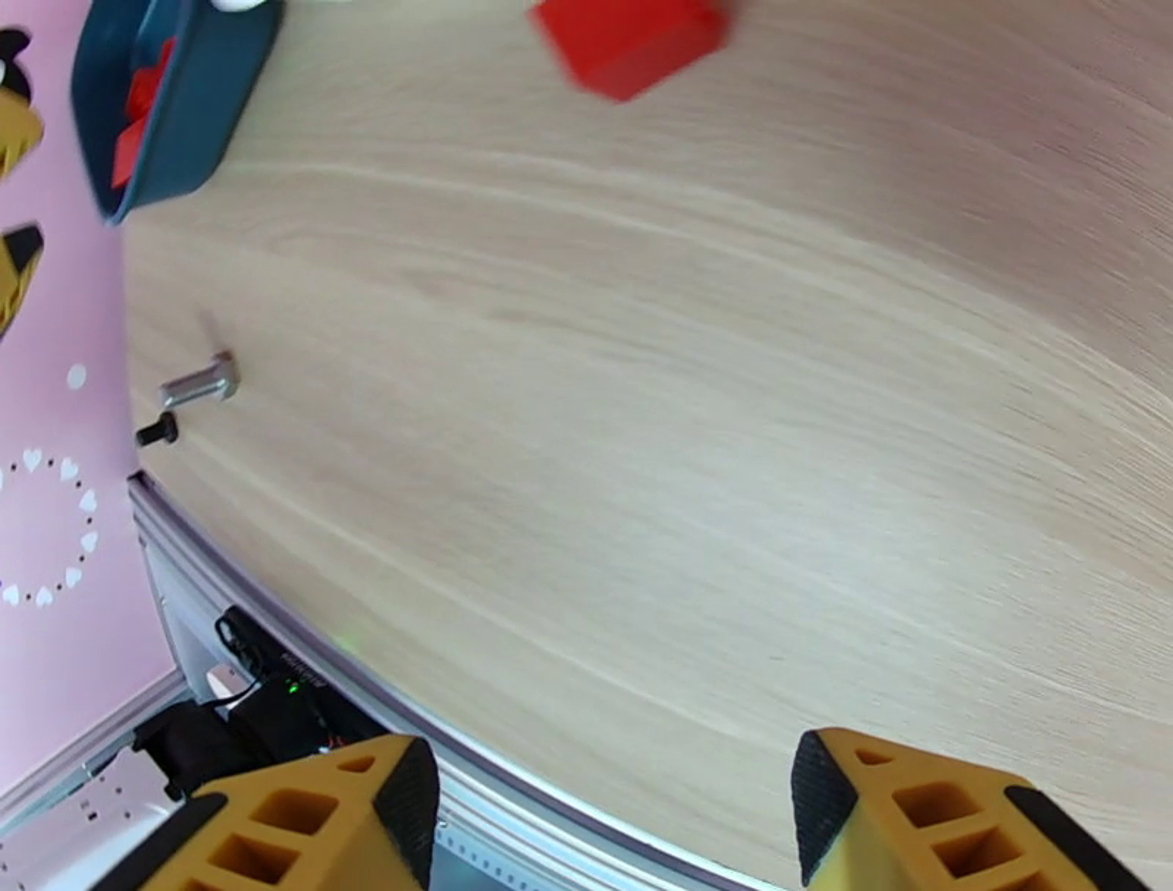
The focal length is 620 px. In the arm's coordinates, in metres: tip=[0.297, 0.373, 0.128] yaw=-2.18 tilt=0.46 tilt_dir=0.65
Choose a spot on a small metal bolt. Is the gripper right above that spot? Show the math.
Small metal bolt: at (198, 386)
Going straight down, the gripper lands at: (777, 499)
Offset right in the picture ≈ -0.301 m
Offset up in the picture ≈ 0.024 m
Picture right, in the arm's axes = (cos(yaw), sin(yaw)) = (cos(-2.18), sin(-2.18)) = (-0.572, -0.820)
Picture up, in the arm's axes = (-sin(yaw), cos(yaw)) = (0.820, -0.572)
Move = offset right * picture right + offset up * picture up = -0.301 * (-0.572, -0.820) + 0.024 * (0.820, -0.572) = (0.192, 0.233) m
New position = tip + move = (0.297, 0.373) + (0.192, 0.233) = (0.489, 0.606) m
Distance to move = sqrt(0.192^2 + 0.233^2) = 0.302 m
Lined up (within 0.02 m)? 0.302 >= 0.02, so no
